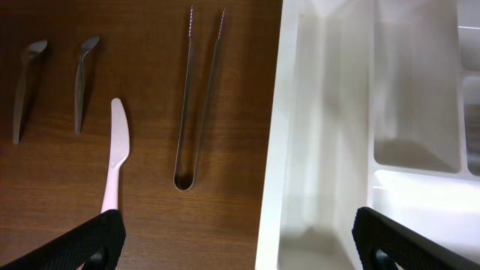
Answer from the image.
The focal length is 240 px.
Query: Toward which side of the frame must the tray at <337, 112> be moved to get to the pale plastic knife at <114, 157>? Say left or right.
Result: left
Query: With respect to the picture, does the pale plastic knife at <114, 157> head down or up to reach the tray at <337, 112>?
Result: up
